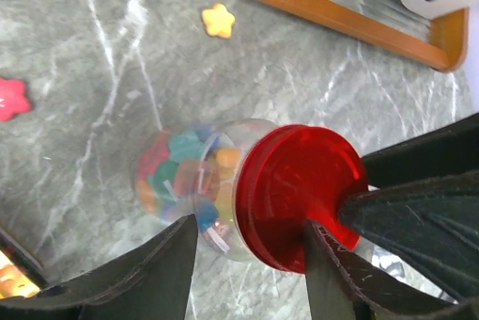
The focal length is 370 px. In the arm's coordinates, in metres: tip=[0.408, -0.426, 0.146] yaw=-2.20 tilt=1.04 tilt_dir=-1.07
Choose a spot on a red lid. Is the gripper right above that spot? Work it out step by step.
Red lid: at (301, 170)
Going straight down, the gripper lands at: (248, 226)
Offset right in the picture: about 0.018 m
Offset up in the picture: about 0.023 m
Picture right, in the arm's axes = (cos(yaw), sin(yaw)) = (cos(-2.20), sin(-2.20)) = (-0.589, -0.808)
Picture up, in the arm's axes = (-sin(yaw), cos(yaw)) = (0.808, -0.589)
Move = offset right * picture right + offset up * picture up = 0.018 * (-0.589, -0.808) + 0.023 * (0.808, -0.589) = (0.008, -0.028) m
Target = tip + move = (0.408, -0.426) + (0.008, -0.028) = (0.416, -0.454) m
Distance to move = sqrt(0.008^2 + (-0.028)^2) = 0.029 m
Lined up (within 0.02 m)? 0.029 >= 0.02, so no
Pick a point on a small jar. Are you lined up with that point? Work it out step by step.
Small jar: at (251, 178)
Going straight down, the gripper lands at: (248, 226)
Offset right in the picture: about -0.003 m
Offset up in the picture: about 0.020 m
Picture right, in the arm's axes = (cos(yaw), sin(yaw)) = (cos(-2.20), sin(-2.20)) = (-0.589, -0.808)
Picture up, in the arm's axes = (-sin(yaw), cos(yaw)) = (0.808, -0.589)
Move = offset right * picture right + offset up * picture up = -0.003 * (-0.589, -0.808) + 0.020 * (0.808, -0.589) = (0.018, -0.009) m
Target = tip + move = (0.408, -0.426) + (0.018, -0.009) = (0.426, -0.435) m
Distance to move = sqrt(0.018^2 + (-0.009)^2) = 0.02012 m
Lined up (within 0.02 m)? 0.02012 >= 0.02, so no
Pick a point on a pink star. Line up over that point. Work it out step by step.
Pink star: at (3, 95)
Going straight down, the gripper lands at: (248, 226)
Offset right in the picture: about -0.083 m
Offset up in the picture: about 0.063 m
Picture right, in the arm's axes = (cos(yaw), sin(yaw)) = (cos(-2.20), sin(-2.20)) = (-0.589, -0.808)
Picture up, in the arm's axes = (-sin(yaw), cos(yaw)) = (0.808, -0.589)
Move = offset right * picture right + offset up * picture up = -0.083 * (-0.589, -0.808) + 0.063 * (0.808, -0.589) = (0.100, 0.030) m
Target = tip + move = (0.408, -0.426) + (0.100, 0.030) = (0.508, -0.396) m
Distance to move = sqrt(0.100^2 + 0.030^2) = 0.104 m
Lined up already (within 0.02 m)? 0.104 >= 0.02, so no
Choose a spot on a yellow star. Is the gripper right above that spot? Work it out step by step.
Yellow star: at (218, 20)
Going straight down, the gripper lands at: (248, 226)
Offset right in the picture: about 0.041 m, ignoring height (the point only appears left of the landing spot because of the viewpoint)
Offset up in the picture: about 0.134 m
Picture right, in the arm's axes = (cos(yaw), sin(yaw)) = (cos(-2.20), sin(-2.20)) = (-0.589, -0.808)
Picture up, in the arm's axes = (-sin(yaw), cos(yaw)) = (0.808, -0.589)
Move = offset right * picture right + offset up * picture up = 0.041 * (-0.589, -0.808) + 0.134 * (0.808, -0.589) = (0.084, -0.112) m
Target = tip + move = (0.408, -0.426) + (0.084, -0.112) = (0.492, -0.538) m
Distance to move = sqrt(0.084^2 + (-0.112)^2) = 0.140 m
Lined up (within 0.02 m)? 0.140 >= 0.02, so no
